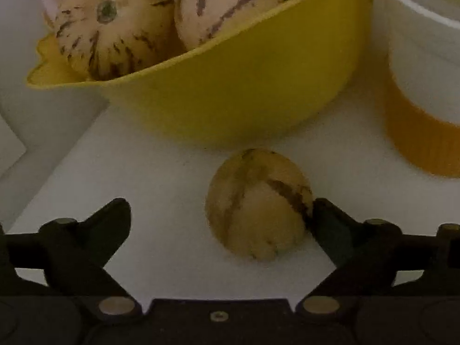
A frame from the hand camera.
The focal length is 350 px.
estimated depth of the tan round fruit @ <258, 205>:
13.1 centimeters.
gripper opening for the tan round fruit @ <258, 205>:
4.1 centimeters.
